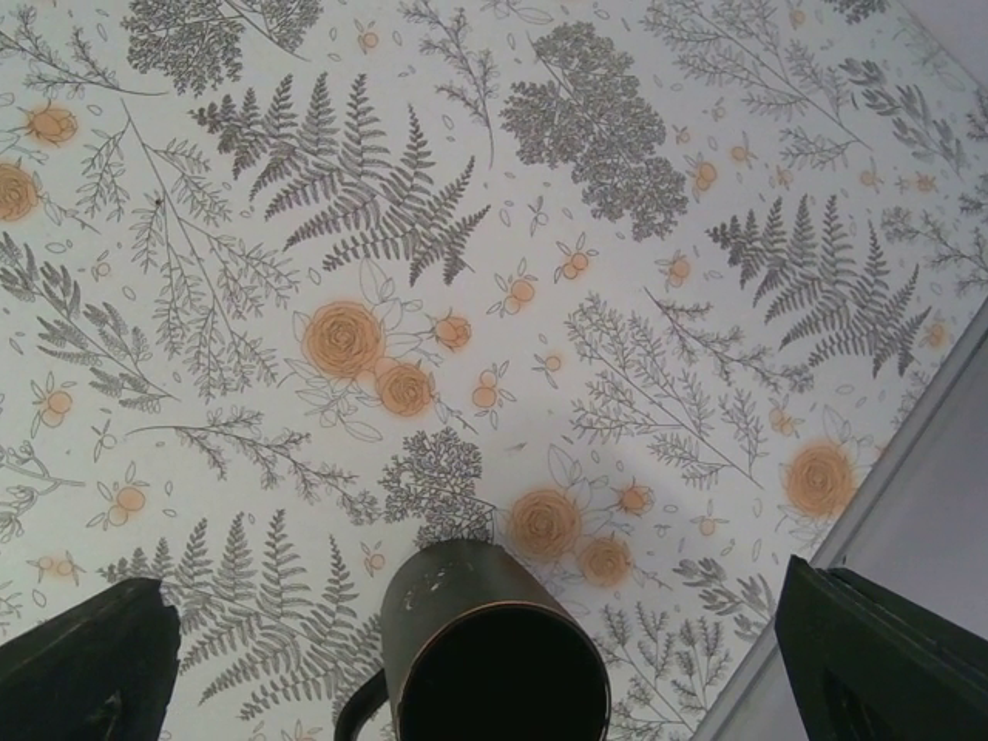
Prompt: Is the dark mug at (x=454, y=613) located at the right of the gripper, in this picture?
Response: no

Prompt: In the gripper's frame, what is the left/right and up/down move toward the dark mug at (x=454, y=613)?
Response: left 0.5 inches, down 4.5 inches

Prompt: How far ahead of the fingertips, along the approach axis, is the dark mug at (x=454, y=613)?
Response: about 4.4 inches

